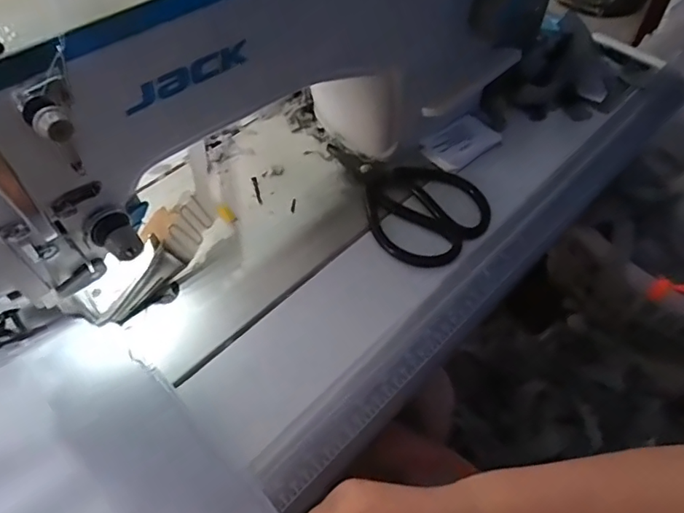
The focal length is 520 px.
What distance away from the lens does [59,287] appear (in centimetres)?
33.7

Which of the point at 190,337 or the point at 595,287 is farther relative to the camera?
the point at 595,287

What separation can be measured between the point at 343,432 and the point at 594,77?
0.44 metres

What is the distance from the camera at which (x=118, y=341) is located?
0.39 metres

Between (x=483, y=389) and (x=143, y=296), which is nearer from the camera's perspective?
(x=143, y=296)

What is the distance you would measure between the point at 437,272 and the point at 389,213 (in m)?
0.07

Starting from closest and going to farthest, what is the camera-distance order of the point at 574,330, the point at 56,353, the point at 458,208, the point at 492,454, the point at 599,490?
1. the point at 599,490
2. the point at 56,353
3. the point at 458,208
4. the point at 492,454
5. the point at 574,330

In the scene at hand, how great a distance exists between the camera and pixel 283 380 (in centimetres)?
36.9

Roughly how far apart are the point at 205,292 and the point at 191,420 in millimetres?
101

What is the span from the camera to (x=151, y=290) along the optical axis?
1.360 feet

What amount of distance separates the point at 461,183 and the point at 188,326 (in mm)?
264

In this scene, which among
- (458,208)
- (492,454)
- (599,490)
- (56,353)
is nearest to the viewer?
(599,490)

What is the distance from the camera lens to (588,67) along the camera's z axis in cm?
54.6

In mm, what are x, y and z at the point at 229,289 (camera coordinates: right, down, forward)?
(-89, 26, 421)

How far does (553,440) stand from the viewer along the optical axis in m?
0.60

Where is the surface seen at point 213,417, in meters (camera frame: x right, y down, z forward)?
(-0.088, 0.110, 0.362)

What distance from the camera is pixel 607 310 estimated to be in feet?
2.20

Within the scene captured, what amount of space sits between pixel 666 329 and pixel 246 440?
1.714ft

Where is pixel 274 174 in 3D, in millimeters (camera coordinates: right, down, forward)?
(-63, -77, 491)

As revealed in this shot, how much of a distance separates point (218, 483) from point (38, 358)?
0.16 m

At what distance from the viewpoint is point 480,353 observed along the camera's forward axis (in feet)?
2.31

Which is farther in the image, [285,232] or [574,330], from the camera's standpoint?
[574,330]

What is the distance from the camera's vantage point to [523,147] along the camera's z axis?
52.2 centimetres
